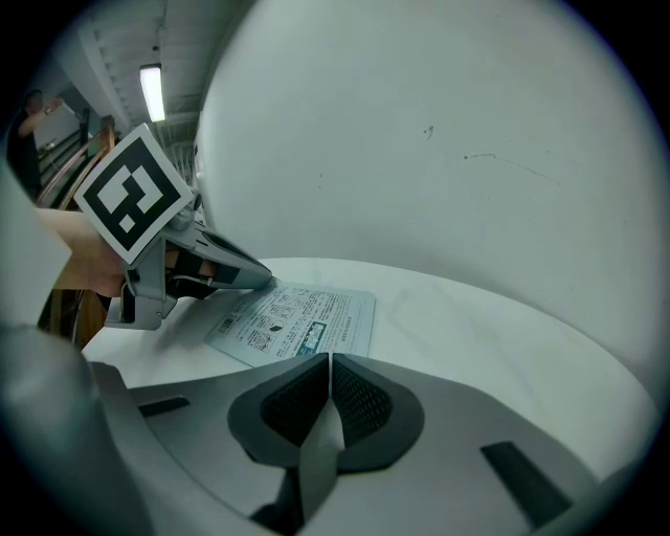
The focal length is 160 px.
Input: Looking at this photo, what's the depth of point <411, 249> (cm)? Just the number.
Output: 26
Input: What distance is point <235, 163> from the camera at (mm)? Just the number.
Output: 705
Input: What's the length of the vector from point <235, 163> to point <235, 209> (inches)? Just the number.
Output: 12
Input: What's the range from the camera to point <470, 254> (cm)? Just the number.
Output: 19
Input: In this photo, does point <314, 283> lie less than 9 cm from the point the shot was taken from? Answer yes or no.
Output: No.
